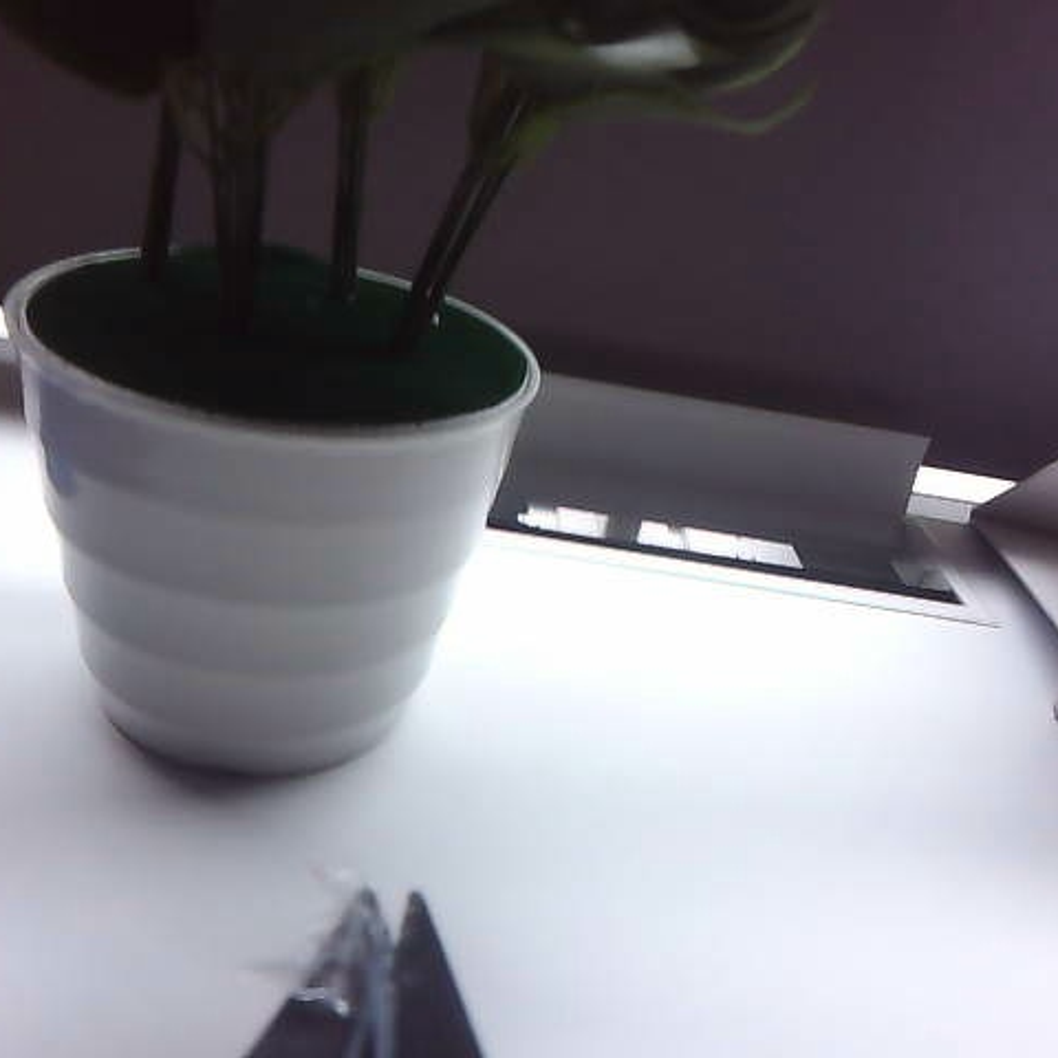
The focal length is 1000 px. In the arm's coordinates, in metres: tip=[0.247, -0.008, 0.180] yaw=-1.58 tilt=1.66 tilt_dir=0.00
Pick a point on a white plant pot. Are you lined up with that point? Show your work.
White plant pot: at (256, 574)
Going straight down, the gripper lands: below the picture
Error right in the picture ≈ -0.049 m
Error up in the picture ≈ 0.182 m
Picture right, in the arm's axes = (cos(yaw), sin(yaw)) = (cos(-1.58), sin(-1.58)) = (-0.009, -1.000)
Picture up, in the arm's axes = (-sin(yaw), cos(yaw)) = (1.000, -0.009)
Move = error right × picture right + error up × picture up = -0.049 × (-0.009, -1.000) + 0.182 × (1.000, -0.009) = (0.182, 0.047) m
New position = tip + move = (0.247, -0.008) + (0.182, 0.047) = (0.429, 0.039) m
Length of the move = √(0.182² + 0.047²) = 0.188 m
Lined up (within 0.02 m)? 0.188 ≥ 0.02, so no
